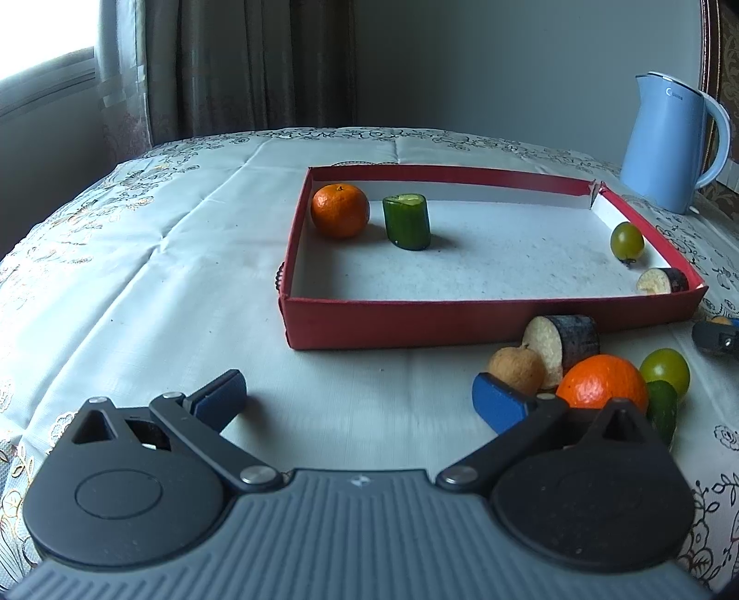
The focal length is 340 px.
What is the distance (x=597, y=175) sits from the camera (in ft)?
1.534

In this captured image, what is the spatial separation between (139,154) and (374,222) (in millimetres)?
649

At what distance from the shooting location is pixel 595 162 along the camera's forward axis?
0.525 metres

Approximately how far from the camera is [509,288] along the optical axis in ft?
0.699

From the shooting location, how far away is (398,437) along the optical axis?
13.4 cm

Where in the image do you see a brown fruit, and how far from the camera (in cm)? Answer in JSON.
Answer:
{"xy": [515, 364], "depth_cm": 13.8}

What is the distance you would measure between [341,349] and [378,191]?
0.597 ft

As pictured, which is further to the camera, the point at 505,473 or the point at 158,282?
the point at 158,282

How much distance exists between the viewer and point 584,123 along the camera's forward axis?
85.7 cm

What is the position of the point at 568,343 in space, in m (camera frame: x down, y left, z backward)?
(0.023, -0.093, -0.133)

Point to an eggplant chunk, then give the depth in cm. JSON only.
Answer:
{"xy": [560, 339], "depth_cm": 13.3}

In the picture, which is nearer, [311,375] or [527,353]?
[527,353]

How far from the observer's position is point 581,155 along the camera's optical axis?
1.858 ft

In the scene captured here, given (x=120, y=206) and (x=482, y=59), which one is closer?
(x=120, y=206)

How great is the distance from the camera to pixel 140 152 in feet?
1.965

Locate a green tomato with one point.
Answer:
(664,369)

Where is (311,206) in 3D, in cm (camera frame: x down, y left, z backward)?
(-6.3, 3.6, -24.3)

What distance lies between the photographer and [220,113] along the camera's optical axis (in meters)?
0.703

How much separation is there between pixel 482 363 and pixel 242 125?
86.0 centimetres

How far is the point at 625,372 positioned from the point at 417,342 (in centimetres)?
10.0
